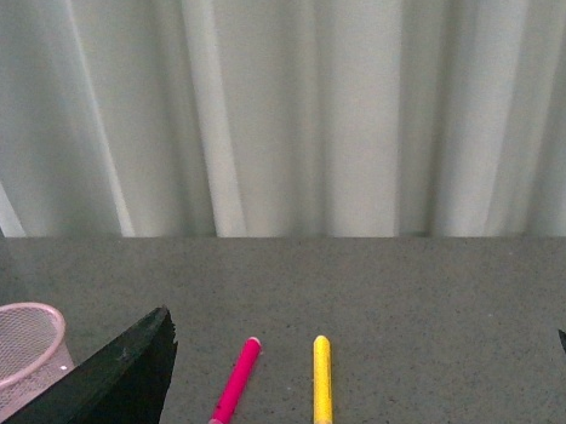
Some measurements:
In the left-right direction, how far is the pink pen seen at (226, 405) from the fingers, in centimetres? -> Around 9.1 cm to the left.
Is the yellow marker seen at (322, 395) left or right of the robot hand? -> For the yellow marker seen at (322, 395), it's left.
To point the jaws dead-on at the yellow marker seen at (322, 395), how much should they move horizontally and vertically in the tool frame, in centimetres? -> You'd move 1.1 cm to the left and 26.2 cm down.
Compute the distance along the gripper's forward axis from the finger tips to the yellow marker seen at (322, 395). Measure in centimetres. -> Approx. 19.9 cm.
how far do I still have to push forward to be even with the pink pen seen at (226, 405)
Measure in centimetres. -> About 19.1 cm.
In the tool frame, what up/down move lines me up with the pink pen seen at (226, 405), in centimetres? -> In gripper coordinates, the vertical correction needed to align with the pink pen seen at (226, 405) is 26.6 cm down.
